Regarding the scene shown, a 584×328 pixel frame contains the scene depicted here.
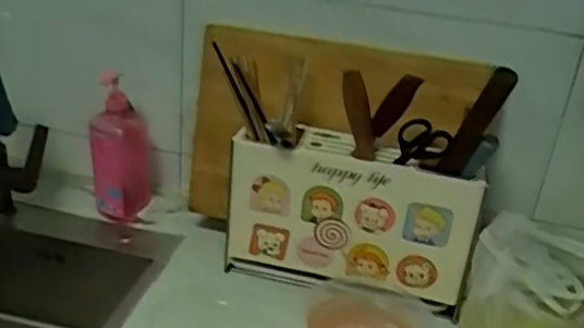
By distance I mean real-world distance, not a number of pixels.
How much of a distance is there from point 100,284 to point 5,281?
0.19m

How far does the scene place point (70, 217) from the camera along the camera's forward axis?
110.5 centimetres

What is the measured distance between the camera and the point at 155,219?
1107mm

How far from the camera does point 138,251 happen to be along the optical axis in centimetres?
103.5

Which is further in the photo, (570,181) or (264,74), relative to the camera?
(570,181)

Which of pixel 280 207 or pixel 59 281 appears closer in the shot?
pixel 280 207

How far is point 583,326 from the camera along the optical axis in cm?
85.7

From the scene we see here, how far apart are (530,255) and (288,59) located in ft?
1.41

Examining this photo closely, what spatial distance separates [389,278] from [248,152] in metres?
0.27

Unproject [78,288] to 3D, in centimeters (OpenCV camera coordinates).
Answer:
(-36.2, 21.1, 108.2)

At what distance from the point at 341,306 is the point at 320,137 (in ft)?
0.79

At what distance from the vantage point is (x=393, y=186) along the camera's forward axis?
0.86 meters

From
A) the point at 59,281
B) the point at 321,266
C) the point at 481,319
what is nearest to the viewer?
the point at 481,319

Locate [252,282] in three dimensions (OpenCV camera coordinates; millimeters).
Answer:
(-62, 184, 988)

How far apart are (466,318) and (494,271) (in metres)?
0.08

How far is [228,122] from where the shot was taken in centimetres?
97.0

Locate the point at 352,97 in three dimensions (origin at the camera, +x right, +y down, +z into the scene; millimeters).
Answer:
(80, -88, 843)

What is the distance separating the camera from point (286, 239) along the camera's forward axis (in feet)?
3.09

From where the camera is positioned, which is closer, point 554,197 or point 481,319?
point 481,319

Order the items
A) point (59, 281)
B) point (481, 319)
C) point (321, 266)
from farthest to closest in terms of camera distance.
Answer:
1. point (59, 281)
2. point (321, 266)
3. point (481, 319)

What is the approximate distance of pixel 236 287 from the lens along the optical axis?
97.7cm

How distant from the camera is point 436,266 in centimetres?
90.6

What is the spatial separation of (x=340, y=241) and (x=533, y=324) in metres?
0.28
